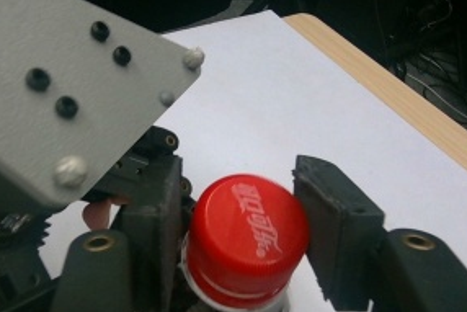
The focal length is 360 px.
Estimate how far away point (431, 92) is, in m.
1.58
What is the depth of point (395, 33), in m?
1.54
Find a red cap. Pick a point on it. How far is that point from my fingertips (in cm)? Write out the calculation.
Where the fingertips would meet: pixel (234, 183), depth ≈ 11.2 cm
Red cap: pixel (249, 224), depth ≈ 10.0 cm
Forward = object depth - fingertip depth = 10.0 - 11.2 = -1.2 cm
Right of the fingertips ≈ 0.3 cm
Down from the fingertips ≈ 1.1 cm
Straight-line distance = sqrt(forward^2 + right^2 + down^2) = sqrt((-1.2)^2 + 0.3^2 + 1.1^2) = 1.7 cm
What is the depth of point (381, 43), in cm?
143.0
